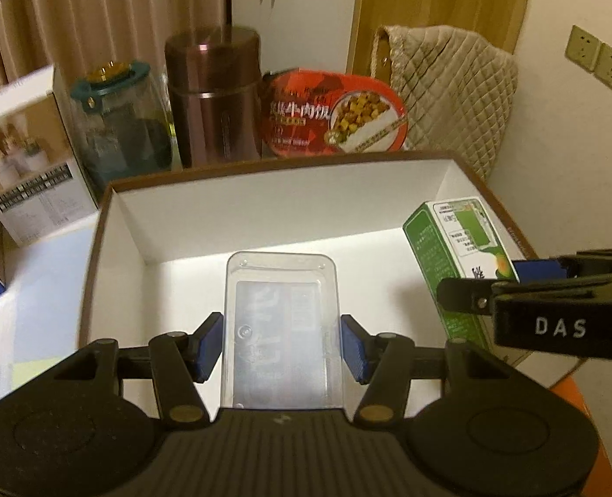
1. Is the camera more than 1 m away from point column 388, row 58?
no
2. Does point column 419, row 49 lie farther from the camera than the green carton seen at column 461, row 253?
yes
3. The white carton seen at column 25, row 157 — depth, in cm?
24.3
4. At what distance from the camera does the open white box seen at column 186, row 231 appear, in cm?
29.8
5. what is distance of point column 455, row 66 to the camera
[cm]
48.2
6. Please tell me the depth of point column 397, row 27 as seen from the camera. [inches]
16.2
